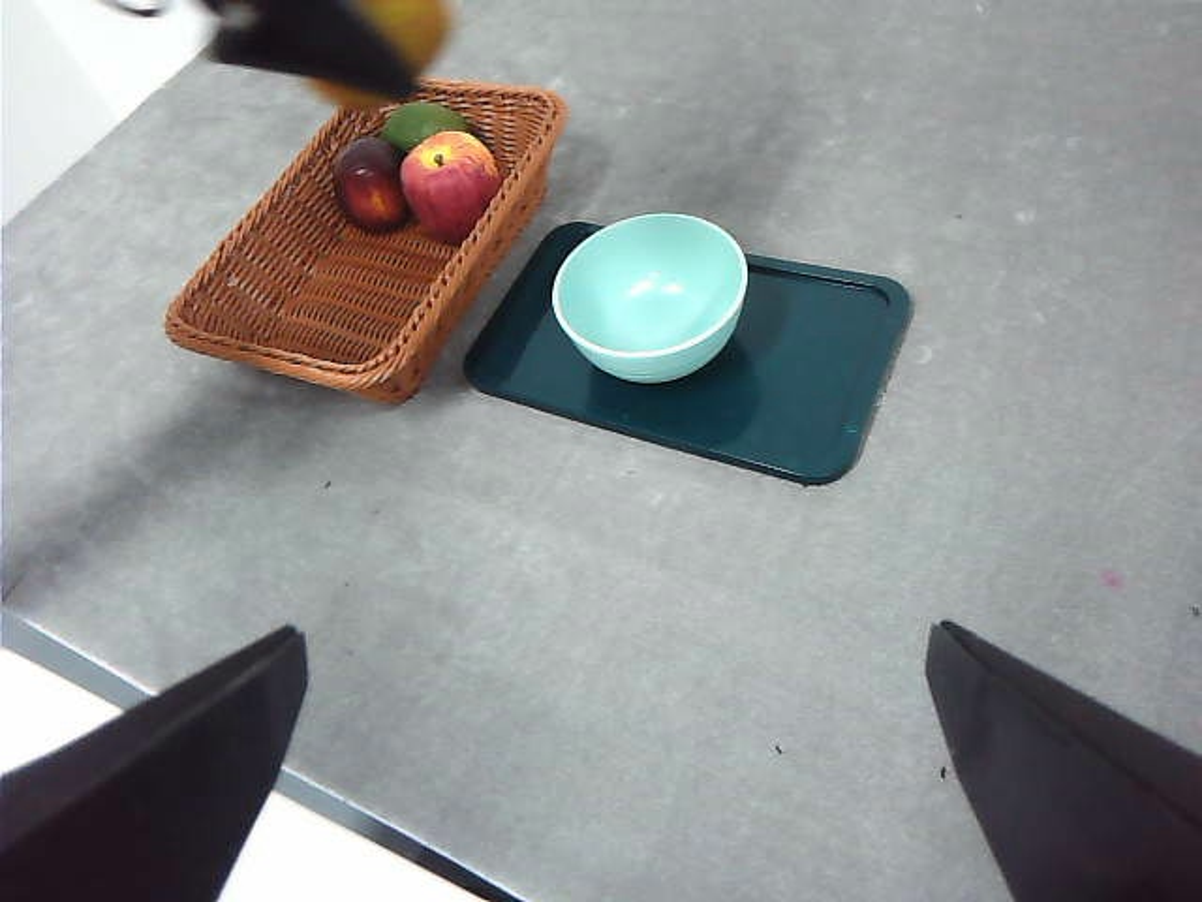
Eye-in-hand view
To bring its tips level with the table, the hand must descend 308 mm.
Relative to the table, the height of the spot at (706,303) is 23 mm.
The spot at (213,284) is 54 mm above the table.
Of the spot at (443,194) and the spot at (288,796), the spot at (288,796) is lower.
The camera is 425 mm above the table.
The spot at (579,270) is 54 mm above the table.
